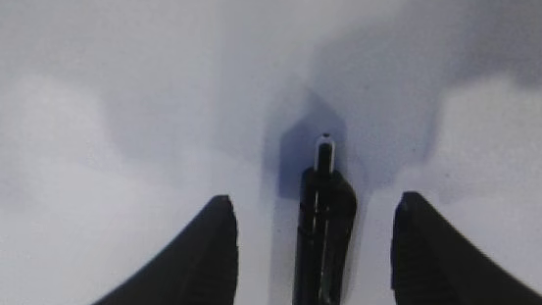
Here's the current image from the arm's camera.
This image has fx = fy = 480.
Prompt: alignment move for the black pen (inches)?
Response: right: 0.1in, down: 0.7in

